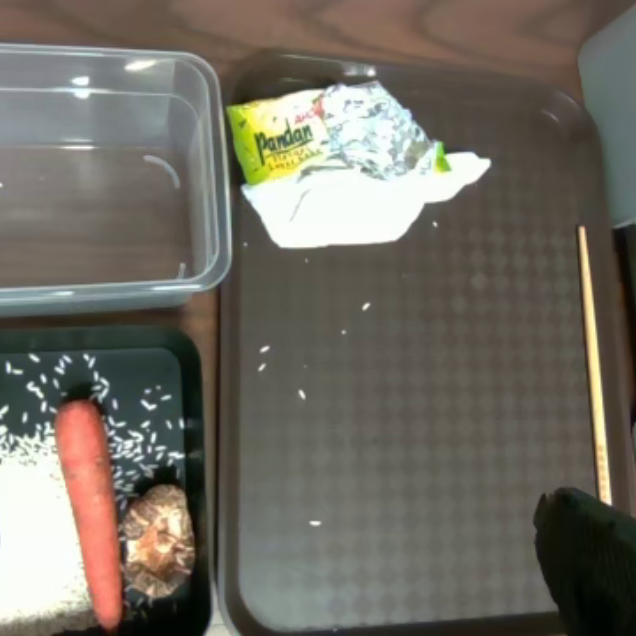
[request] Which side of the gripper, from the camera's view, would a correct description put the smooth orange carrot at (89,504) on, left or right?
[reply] left
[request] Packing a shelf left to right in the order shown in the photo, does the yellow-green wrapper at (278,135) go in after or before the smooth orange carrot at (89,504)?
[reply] after
